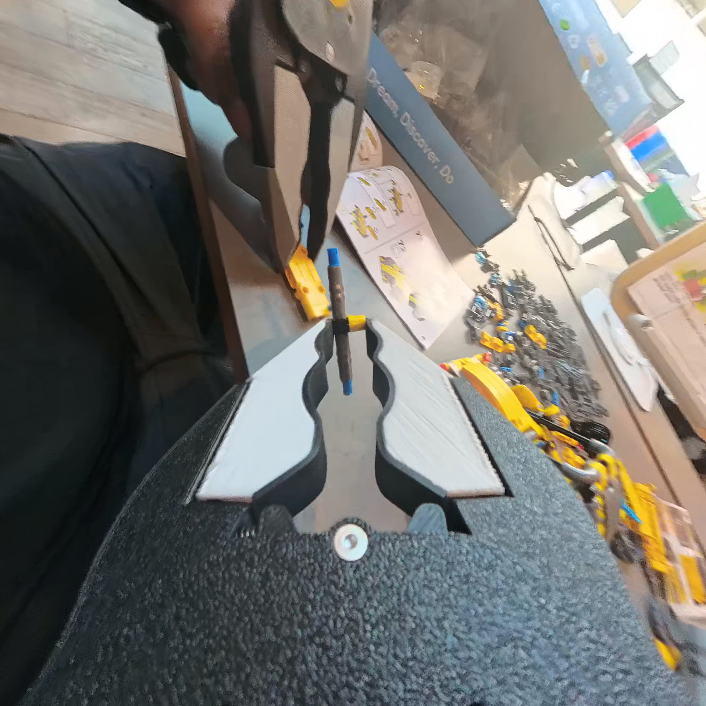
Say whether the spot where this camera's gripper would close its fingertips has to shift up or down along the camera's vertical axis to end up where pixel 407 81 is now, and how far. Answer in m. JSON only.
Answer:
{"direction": "up", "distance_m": 0.275}

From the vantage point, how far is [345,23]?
15.3 centimetres

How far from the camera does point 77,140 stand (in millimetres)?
821

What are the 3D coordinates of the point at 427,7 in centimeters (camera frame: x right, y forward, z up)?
(7.8, 31.0, 36.2)

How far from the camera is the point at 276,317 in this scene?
20.0 cm

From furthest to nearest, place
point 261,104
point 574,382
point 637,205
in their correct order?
point 637,205, point 574,382, point 261,104

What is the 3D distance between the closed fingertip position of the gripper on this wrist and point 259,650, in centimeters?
12.6

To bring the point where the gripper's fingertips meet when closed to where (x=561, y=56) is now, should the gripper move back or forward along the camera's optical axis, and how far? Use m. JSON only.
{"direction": "forward", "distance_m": 0.101}

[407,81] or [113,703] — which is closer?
[113,703]

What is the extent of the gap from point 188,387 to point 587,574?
0.250 metres

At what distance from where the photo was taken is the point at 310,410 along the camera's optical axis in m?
0.086

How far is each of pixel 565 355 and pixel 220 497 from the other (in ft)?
1.513

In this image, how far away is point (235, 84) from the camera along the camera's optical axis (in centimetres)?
15.0

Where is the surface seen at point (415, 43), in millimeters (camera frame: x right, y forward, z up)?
(70, 333, 348)

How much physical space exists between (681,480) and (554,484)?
2.274 ft

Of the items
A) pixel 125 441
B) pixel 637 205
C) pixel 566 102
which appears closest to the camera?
pixel 125 441

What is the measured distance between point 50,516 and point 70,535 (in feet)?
0.092

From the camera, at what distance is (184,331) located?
0.860 feet

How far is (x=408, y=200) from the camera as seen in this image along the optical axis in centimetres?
31.4

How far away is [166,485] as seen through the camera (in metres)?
0.065

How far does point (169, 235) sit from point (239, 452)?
0.291 meters

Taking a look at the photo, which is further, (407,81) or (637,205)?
(637,205)

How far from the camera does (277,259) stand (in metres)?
0.199

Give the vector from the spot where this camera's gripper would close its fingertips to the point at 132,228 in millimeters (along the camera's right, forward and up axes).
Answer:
(-190, 104, 94)

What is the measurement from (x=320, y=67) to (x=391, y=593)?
0.743 feet

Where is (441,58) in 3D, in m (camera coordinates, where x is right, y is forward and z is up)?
(0.100, 0.337, 0.335)
